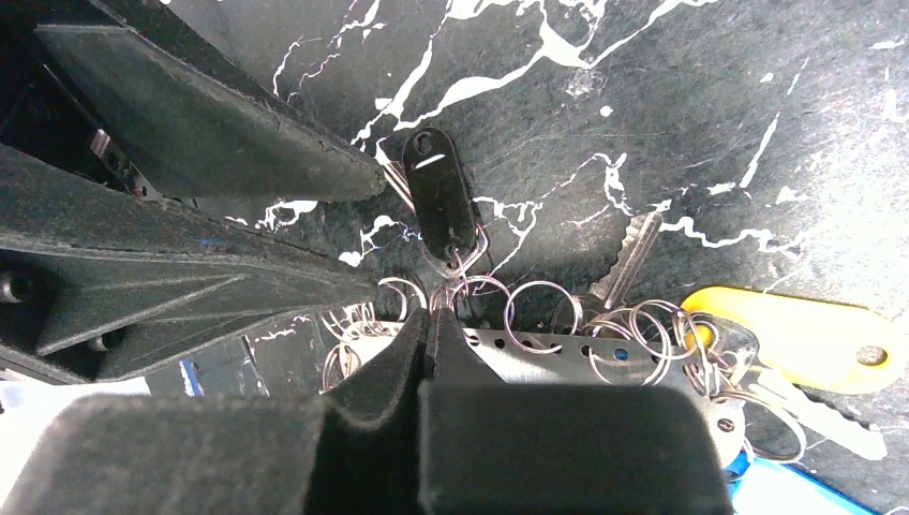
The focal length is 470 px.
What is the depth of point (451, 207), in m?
0.163
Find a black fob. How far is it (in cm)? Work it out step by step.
Location: (442, 204)
Edges: (420, 129), (457, 248)
Apparent size = √((457 - 420)² + (248 - 129)²) = 125 px
True size ≈ 4.4 cm
Depth = focal length × true size / apparent size = 470 × 4.4 / 125 = 16.5 cm
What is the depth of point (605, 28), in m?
0.131
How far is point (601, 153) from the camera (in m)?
0.137
